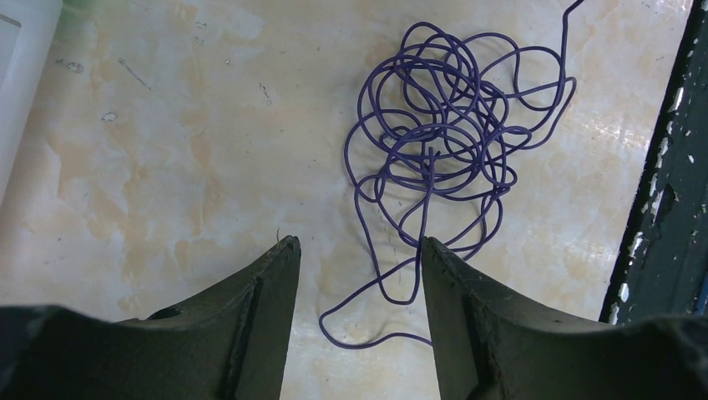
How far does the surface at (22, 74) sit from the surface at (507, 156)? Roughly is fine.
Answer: 9 in
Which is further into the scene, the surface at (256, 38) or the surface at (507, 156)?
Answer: The surface at (507, 156)
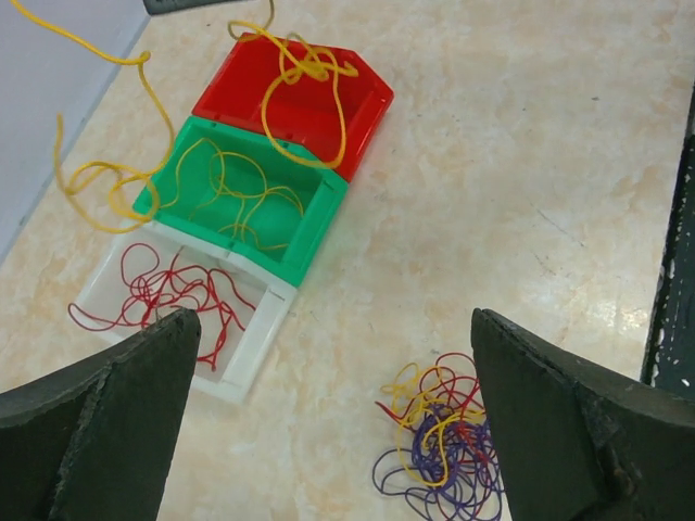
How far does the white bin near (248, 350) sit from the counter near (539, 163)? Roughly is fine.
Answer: 14 in
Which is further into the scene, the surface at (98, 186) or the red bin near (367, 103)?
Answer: The surface at (98, 186)
